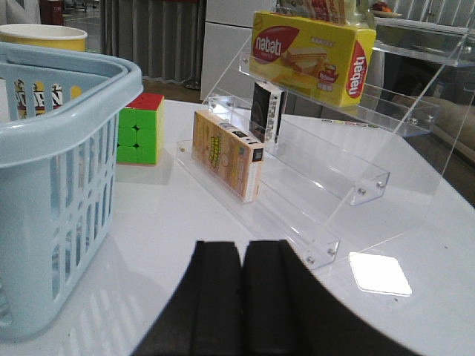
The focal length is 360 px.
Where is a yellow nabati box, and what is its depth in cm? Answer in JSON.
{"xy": [312, 52], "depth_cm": 46.8}
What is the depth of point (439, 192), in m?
0.612
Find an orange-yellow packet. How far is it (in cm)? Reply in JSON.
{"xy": [224, 152], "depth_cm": 51.3}
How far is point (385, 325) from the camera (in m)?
0.338
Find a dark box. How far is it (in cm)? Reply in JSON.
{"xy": [267, 111], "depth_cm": 48.5}
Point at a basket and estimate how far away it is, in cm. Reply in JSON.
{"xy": [52, 126], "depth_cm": 20.0}
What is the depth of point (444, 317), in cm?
35.6
